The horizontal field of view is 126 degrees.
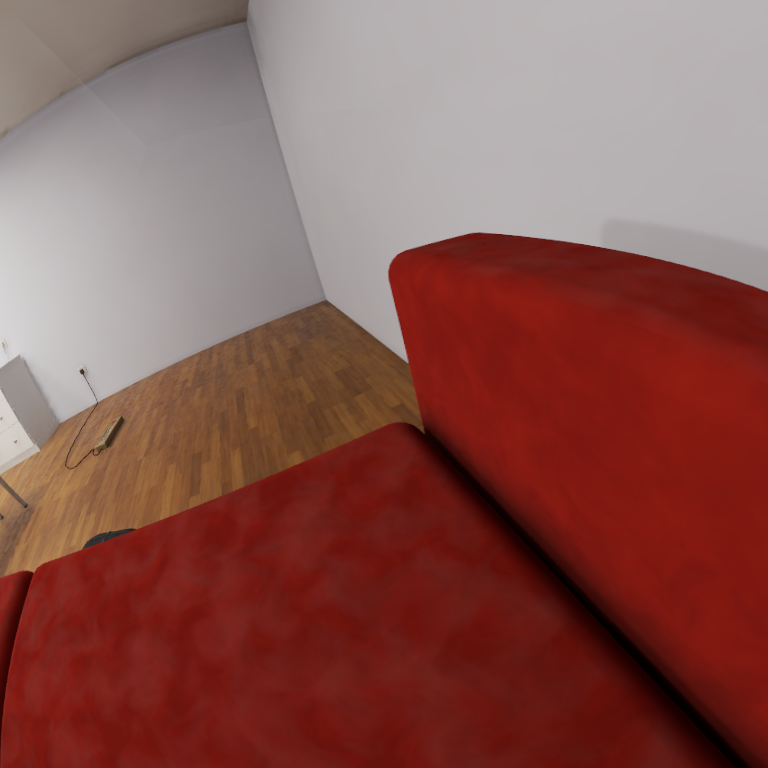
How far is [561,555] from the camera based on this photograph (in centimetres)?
21.4

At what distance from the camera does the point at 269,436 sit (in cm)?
123.9

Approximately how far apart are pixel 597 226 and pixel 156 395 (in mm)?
2369

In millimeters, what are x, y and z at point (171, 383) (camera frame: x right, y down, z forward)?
(-1418, -3, 2044)

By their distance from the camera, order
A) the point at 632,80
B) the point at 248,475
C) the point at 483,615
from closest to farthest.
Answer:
the point at 483,615, the point at 632,80, the point at 248,475

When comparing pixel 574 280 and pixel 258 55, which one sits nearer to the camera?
pixel 574 280

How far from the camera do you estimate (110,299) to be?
2023mm

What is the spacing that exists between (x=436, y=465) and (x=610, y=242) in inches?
15.31

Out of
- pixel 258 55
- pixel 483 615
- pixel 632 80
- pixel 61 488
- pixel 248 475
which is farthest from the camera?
pixel 258 55

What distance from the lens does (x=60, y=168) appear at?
4.686ft

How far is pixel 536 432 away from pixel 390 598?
15.3 centimetres

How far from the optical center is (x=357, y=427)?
3.812 feet

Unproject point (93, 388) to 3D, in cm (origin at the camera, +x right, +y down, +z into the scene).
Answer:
(-239.0, 3.7, 219.0)

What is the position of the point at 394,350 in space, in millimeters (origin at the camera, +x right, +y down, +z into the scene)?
(47, -151, 1570)

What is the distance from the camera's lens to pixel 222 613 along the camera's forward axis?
22.3cm

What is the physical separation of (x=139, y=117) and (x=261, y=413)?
239.9cm

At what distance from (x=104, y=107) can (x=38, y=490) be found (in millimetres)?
2650

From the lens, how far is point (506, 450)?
0.244m

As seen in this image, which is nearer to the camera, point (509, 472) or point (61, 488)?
point (509, 472)

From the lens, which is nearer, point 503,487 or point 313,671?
point 313,671

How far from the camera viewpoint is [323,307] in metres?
2.540

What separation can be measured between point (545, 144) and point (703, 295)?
0.442 meters

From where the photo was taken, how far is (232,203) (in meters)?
2.139
